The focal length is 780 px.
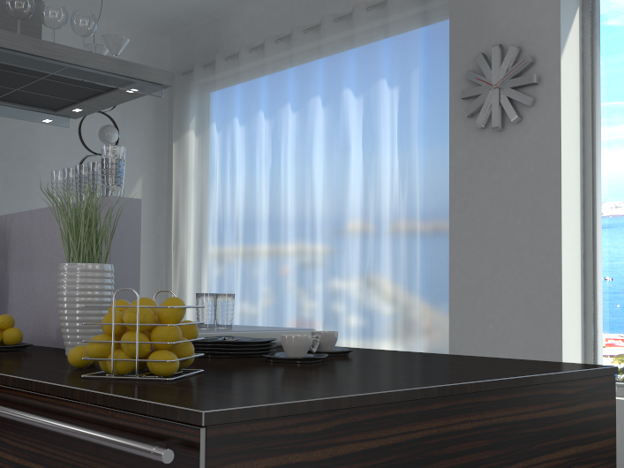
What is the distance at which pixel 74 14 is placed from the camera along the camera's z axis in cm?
356

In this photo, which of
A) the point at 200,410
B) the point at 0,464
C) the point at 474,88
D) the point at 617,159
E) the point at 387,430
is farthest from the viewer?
the point at 474,88

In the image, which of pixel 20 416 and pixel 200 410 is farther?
pixel 20 416

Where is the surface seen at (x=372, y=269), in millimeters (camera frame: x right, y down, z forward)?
(415, 248, 5423)

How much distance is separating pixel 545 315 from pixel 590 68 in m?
1.44

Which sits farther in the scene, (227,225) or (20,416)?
(227,225)

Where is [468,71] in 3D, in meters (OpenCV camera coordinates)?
(0.94, -0.98, 4.80)

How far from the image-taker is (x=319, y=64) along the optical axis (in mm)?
5970

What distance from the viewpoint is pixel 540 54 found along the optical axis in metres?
4.51

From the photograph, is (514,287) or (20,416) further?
(514,287)

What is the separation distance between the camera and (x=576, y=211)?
4469mm

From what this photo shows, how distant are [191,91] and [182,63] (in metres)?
0.39

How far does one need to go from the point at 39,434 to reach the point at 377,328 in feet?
13.4

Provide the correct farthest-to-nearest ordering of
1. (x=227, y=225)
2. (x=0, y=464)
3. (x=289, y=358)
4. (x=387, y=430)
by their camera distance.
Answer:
(x=227, y=225), (x=289, y=358), (x=0, y=464), (x=387, y=430)

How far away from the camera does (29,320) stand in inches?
100

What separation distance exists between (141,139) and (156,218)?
2.45 feet

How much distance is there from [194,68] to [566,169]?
12.4 ft

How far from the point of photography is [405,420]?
1.38 meters

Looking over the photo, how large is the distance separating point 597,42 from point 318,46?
7.10ft

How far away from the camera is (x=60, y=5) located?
3475 millimetres

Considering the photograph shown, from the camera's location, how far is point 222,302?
262cm

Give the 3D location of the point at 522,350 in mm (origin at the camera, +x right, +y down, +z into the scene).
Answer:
(1198, 660, 4455)

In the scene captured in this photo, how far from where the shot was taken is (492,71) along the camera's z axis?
4.67 meters
